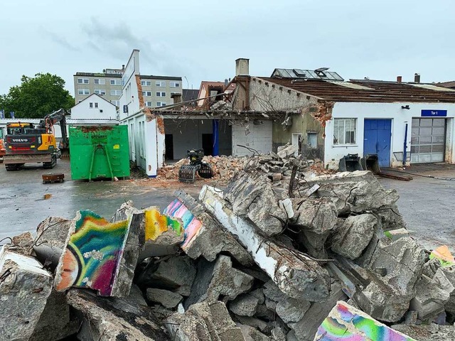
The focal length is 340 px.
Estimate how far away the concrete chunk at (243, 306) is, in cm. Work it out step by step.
Opposite edges: (229, 305), (257, 305)
Actual size ≈ 31.6 cm
Size in pixels = 257 - 229 = 28 px
Depth = focal length × actual size / size in pixels = 340 × 31.6 / 28 = 383.7 cm
